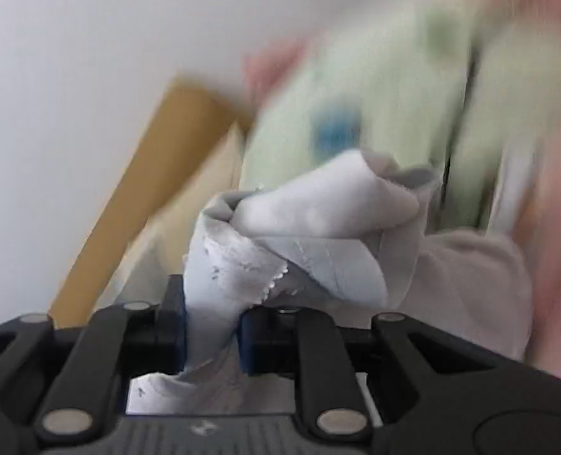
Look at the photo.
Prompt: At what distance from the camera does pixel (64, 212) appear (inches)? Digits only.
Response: 47.6

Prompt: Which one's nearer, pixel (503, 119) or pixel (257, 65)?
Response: pixel (503, 119)

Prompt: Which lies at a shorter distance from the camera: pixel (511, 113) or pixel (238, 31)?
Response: pixel (511, 113)

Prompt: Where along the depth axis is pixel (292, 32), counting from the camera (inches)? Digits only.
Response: 47.1

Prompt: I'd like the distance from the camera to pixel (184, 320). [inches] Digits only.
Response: 4.1

